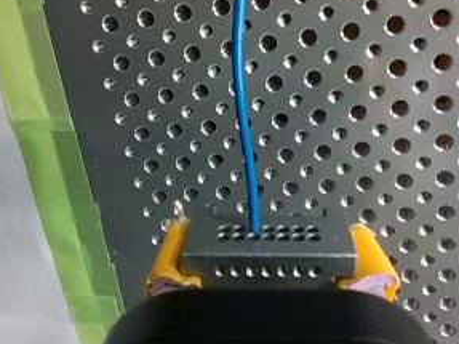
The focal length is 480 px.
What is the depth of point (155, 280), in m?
0.112
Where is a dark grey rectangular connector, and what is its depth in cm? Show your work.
Location: (299, 255)
Opposite edges: (182, 251), (354, 249)
Apparent size = sqrt((354 - 182)^2 + (251 - 249)^2) = 172 px
True size ≈ 3.9 cm
Distance = focal length * true size / apparent size = 480 * 3.9 / 172 = 10.9 cm
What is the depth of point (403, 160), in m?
0.249
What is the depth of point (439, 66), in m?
0.228
